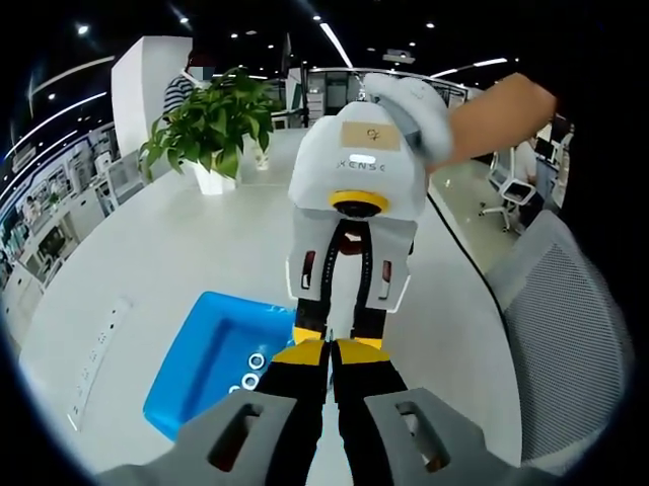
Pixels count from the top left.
Input: Which is the far one, the spot at pixel column 349, row 310 or the spot at pixel column 255, row 167?
Output: The spot at pixel column 255, row 167
Input: Would you say the spot at pixel column 245, row 91 sits under 85 centimeters away from the camera? Return a boolean.
Output: True
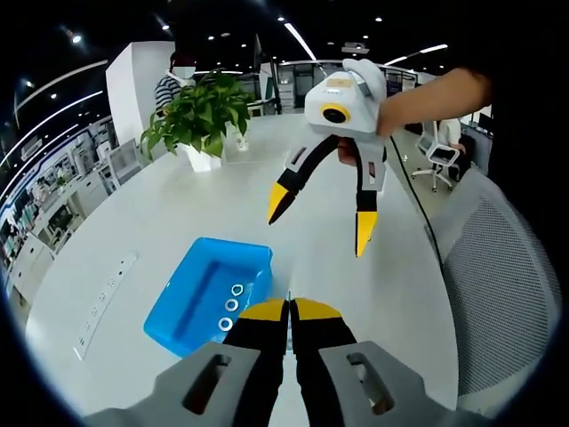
Input: Which is the far one, the spot at pixel column 412, row 109 or the spot at pixel column 264, row 223?
Output: The spot at pixel column 264, row 223
Input: Would you say the spot at pixel column 372, row 286 sits under 10 centimeters away from the camera? Return a boolean.
Output: False
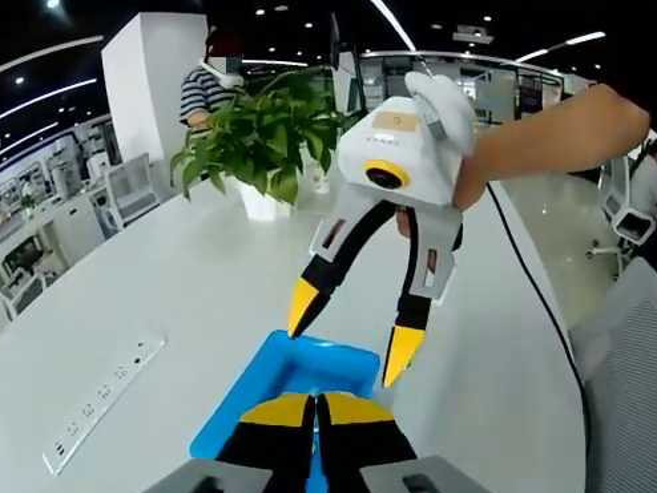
Input: Which is the far one, the spot at pixel column 248, row 210 or the spot at pixel column 309, row 330?
Output: The spot at pixel column 248, row 210
Input: Would you say the spot at pixel column 209, row 77 sits under 90 centimeters away from the camera? Return a boolean.
Output: False
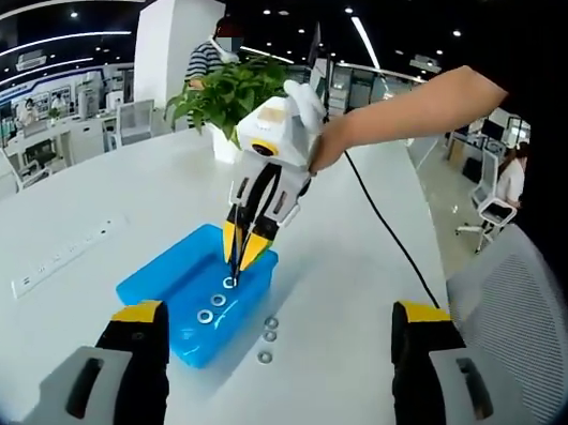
Input: Which is the far one, the spot at pixel column 435, row 172 or the spot at pixel column 182, row 62?
Output: The spot at pixel column 435, row 172
Input: Would you say the spot at pixel column 362, row 34 sits under 700 centimeters away from the camera? Return a boolean.
Output: True
